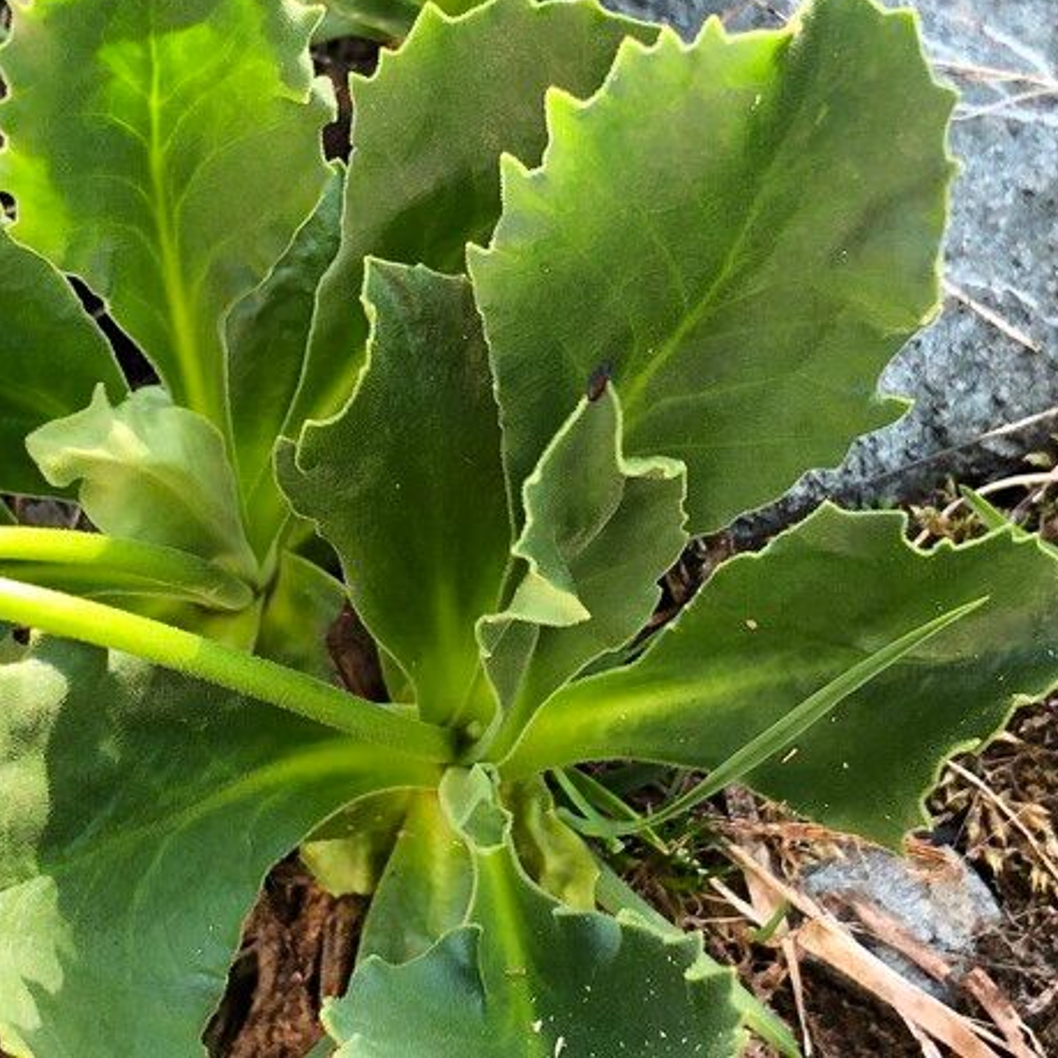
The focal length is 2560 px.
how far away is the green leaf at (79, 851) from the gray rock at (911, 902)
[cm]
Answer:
12.0
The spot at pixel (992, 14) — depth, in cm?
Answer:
38.4
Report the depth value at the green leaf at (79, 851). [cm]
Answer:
27.7
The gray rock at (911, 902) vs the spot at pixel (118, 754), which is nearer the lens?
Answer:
spot at pixel (118, 754)
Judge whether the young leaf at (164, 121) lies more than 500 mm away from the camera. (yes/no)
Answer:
no
